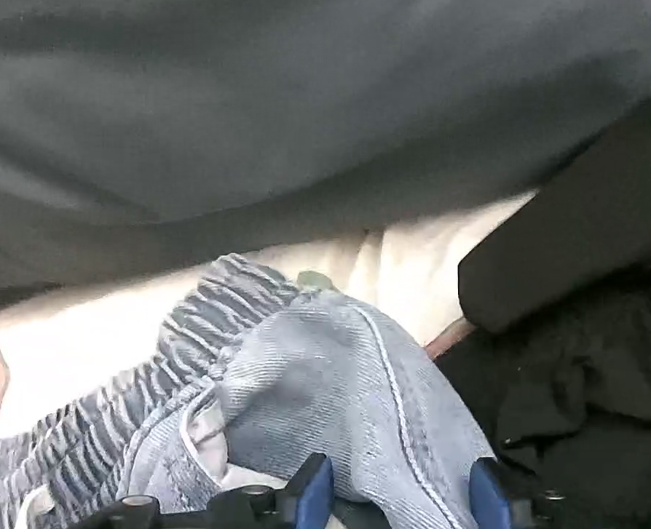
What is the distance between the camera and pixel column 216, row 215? Around 23.0 centimeters.
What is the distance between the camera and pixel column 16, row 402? Around 22.4 centimeters.
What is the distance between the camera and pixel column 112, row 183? Around 21.7 centimeters.
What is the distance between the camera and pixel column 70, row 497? Around 14.8 centimeters.
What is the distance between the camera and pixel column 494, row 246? Around 17.2 centimeters.
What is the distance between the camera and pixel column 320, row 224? Around 22.8 centimeters.
